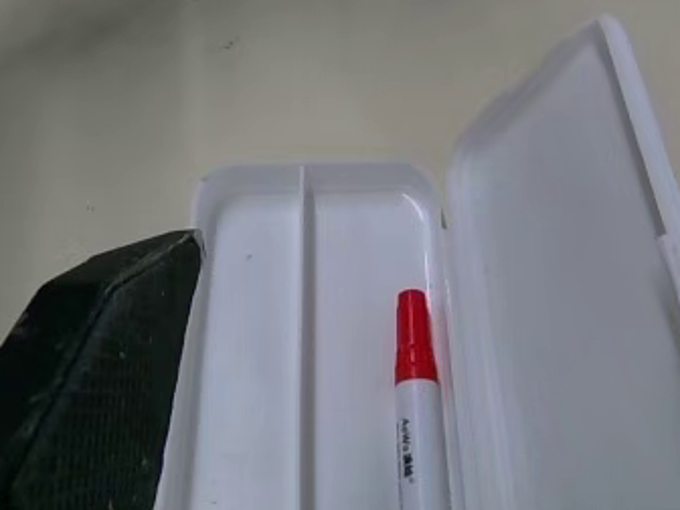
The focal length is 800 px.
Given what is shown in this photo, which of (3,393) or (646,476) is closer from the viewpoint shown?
(3,393)

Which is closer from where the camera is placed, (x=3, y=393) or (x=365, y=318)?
(x=3, y=393)

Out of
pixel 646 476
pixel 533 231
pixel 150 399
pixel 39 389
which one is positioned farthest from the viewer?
pixel 533 231

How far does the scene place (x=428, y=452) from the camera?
0.237m

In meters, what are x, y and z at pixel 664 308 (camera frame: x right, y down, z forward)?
(0.073, 0.012, 0.178)

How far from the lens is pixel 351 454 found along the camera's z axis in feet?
0.806

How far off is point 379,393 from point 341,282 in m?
0.041

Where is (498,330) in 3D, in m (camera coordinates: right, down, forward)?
(0.049, 0.023, 0.246)

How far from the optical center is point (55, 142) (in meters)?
0.313

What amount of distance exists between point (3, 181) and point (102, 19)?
0.088 meters

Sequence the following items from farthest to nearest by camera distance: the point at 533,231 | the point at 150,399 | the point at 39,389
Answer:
the point at 533,231 > the point at 150,399 > the point at 39,389

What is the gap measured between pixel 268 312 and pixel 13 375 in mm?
201

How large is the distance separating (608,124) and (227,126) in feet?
0.520

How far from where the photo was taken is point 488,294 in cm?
25.4

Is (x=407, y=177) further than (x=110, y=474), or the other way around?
(x=407, y=177)

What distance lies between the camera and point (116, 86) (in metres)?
0.327

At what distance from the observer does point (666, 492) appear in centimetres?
17.1

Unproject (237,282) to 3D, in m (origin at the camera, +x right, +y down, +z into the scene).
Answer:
(-0.034, 0.009, 0.275)

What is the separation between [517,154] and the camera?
24.9cm

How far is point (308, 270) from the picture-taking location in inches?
10.90

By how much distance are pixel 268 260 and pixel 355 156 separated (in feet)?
0.181

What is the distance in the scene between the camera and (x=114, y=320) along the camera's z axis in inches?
3.03

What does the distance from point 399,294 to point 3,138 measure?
167 mm
